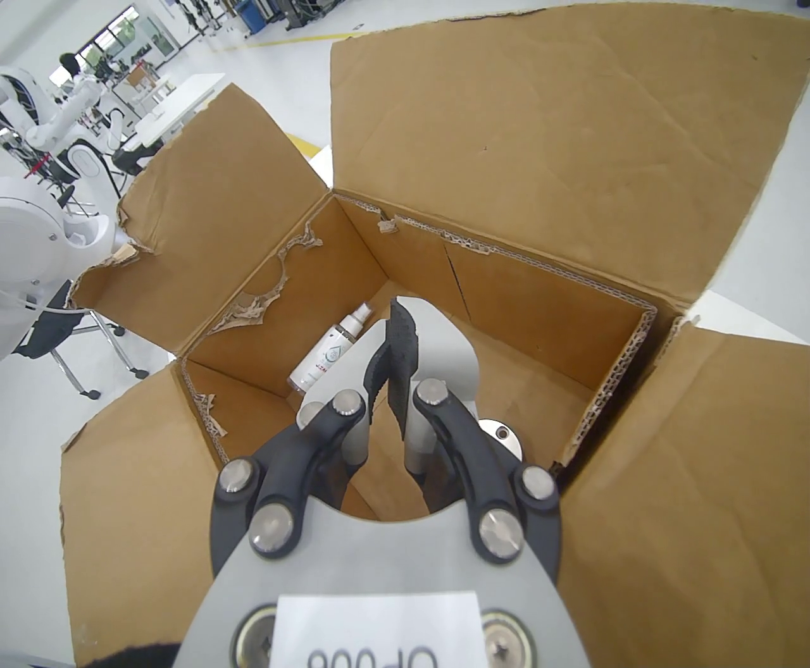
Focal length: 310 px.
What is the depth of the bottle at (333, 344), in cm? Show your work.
True size ≈ 13.5 cm
Edges: (292, 386), (370, 307)
Size in pixels = √((370 − 292)² + (386 − 307)²) = 111 px
Depth = focal length × true size ÷ size in pixels = 310 × 13.5 ÷ 111 = 37.7 cm
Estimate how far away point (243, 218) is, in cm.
27.3
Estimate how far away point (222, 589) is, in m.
0.049
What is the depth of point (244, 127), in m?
0.250
